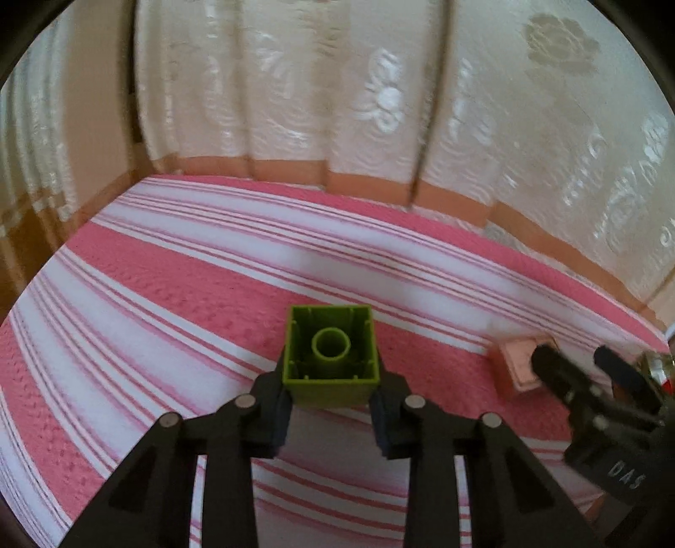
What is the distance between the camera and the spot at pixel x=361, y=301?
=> Depth: 176 mm.
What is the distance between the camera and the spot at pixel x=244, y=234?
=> Depth: 215 mm.
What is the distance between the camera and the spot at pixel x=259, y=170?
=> Depth: 280 mm.
